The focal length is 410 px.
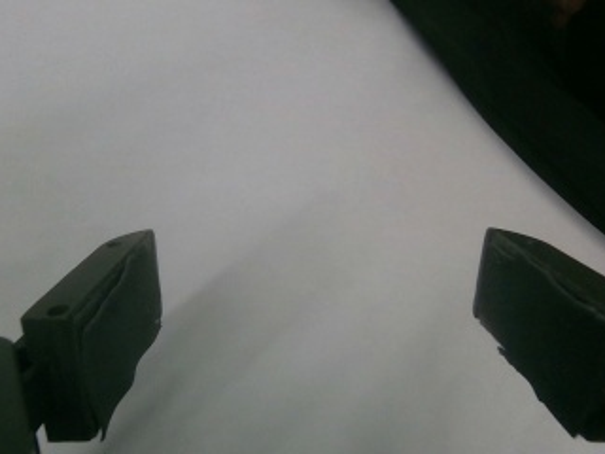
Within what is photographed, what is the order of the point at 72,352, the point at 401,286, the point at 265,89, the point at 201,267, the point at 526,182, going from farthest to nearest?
the point at 526,182, the point at 265,89, the point at 401,286, the point at 201,267, the point at 72,352

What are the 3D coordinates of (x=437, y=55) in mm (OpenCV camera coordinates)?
(79, -101, 247)

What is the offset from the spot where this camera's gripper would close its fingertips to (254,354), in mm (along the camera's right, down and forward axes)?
(-18, 34, 20)

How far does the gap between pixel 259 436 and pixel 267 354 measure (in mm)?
24

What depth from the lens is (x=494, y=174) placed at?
213 millimetres

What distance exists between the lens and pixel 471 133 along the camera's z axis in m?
0.22

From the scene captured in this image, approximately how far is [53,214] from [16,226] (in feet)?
0.04

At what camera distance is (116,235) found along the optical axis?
0.14 meters

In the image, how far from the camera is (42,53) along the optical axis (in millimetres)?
160

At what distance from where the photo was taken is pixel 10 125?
14.2 cm

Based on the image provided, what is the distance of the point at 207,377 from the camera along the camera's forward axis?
4.95 inches

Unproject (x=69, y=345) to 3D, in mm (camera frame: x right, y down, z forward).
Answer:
(-35, 18, 59)

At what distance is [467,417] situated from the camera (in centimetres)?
14.8

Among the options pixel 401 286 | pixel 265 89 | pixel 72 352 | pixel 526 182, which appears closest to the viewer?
pixel 72 352

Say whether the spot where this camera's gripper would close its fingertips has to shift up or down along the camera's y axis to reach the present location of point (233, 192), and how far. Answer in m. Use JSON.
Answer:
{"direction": "up", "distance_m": 0.021}

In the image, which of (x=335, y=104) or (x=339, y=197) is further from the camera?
(x=335, y=104)

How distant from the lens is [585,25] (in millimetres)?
263

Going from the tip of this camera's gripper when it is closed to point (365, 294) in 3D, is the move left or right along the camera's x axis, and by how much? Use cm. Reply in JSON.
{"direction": "right", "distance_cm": 2.2}

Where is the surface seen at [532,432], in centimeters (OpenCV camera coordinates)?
(8.3, 7.4, 15.3)

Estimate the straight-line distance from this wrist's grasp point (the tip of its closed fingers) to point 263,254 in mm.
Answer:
41

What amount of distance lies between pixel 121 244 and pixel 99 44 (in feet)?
0.43

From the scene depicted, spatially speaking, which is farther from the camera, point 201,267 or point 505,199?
point 505,199

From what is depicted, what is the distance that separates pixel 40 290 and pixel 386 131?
6.32 inches

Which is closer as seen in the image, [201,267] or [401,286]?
[201,267]

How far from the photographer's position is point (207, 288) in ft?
0.46

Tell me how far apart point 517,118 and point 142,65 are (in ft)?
0.66

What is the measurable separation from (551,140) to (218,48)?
7.34 inches
